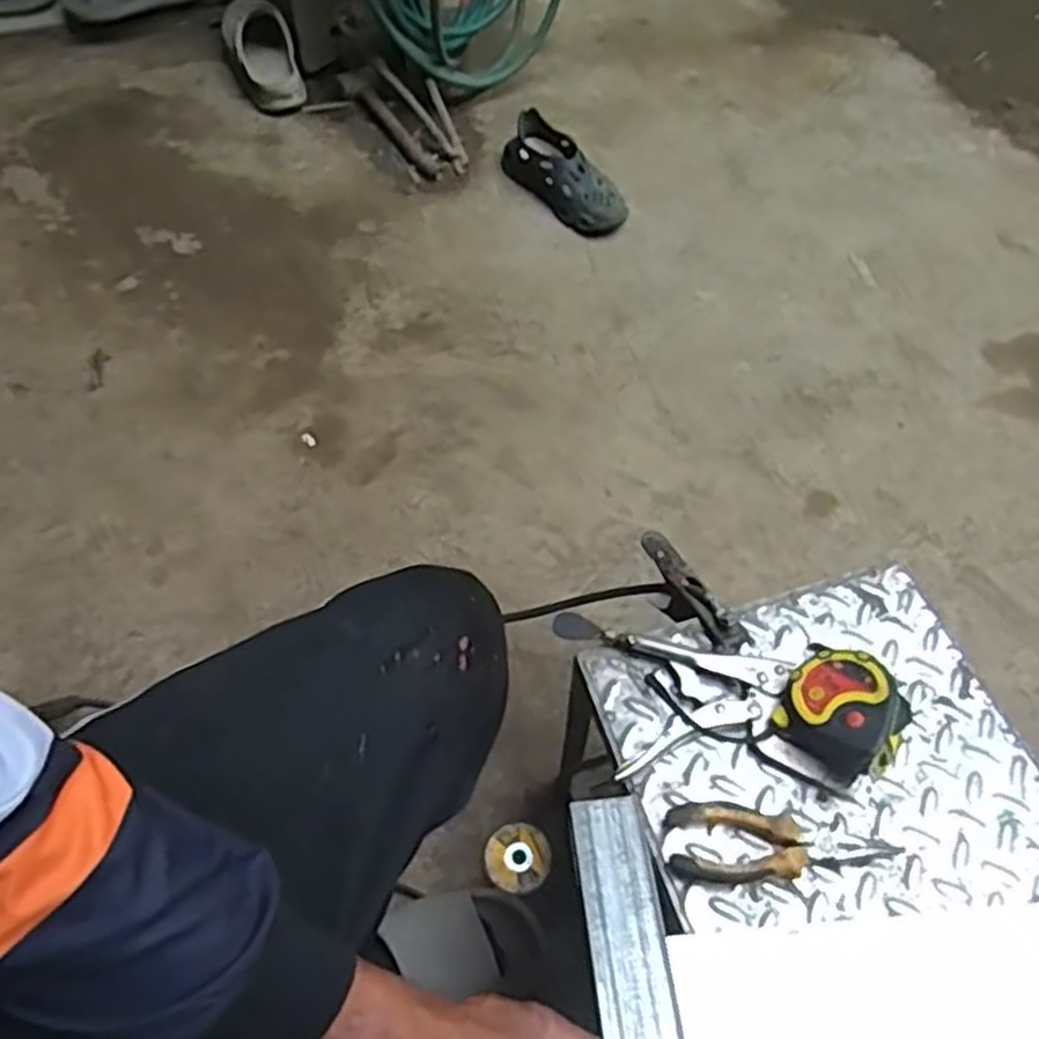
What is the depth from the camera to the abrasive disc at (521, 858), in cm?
88.3
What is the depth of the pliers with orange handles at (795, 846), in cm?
58.9
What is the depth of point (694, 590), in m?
0.72
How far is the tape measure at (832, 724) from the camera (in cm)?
62.0
